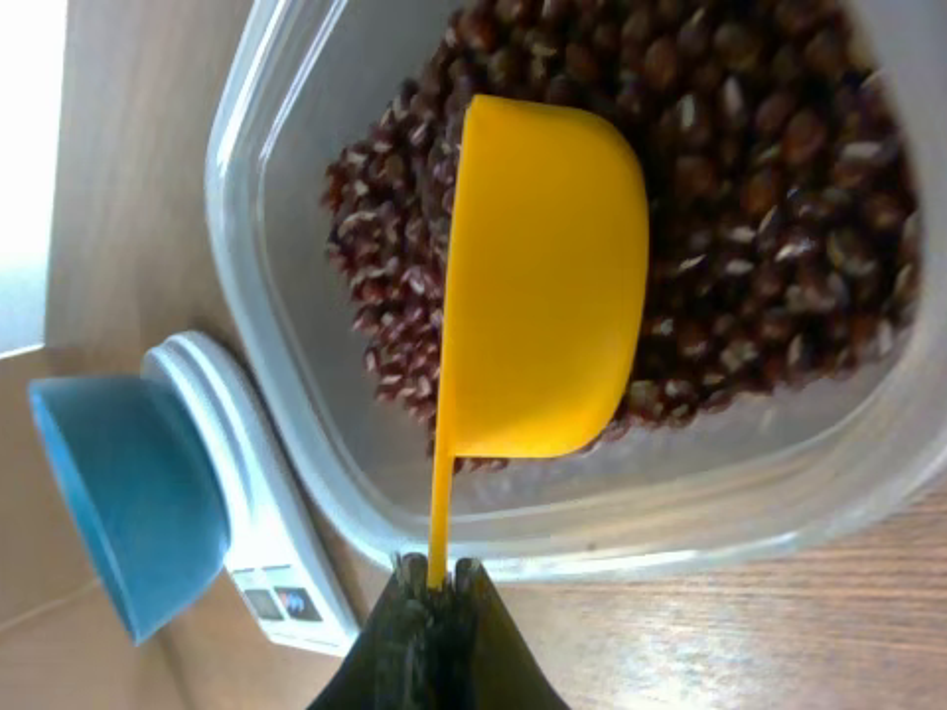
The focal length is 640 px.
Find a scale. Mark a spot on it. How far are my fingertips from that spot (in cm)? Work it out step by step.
Where the fingertips would meet: at (448, 589), depth ~ 9.5 cm
Scale: at (279, 568), depth ~ 38.5 cm
Ahead = object depth - fingertip depth = 38.5 - 9.5 = 29.0 cm
Right of the fingertips ~ -10.3 cm
Down from the fingertips ~ 9.5 cm
Distance = sqrt(ahead**2 + right**2 + down**2) = sqrt(29.0**2 + (-10.3)**2 + 9.5**2) = 32.2 cm
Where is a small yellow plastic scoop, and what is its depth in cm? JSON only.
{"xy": [549, 215], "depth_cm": 9.6}
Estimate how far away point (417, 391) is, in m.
0.167
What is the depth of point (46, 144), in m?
0.604
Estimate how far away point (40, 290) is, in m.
0.908
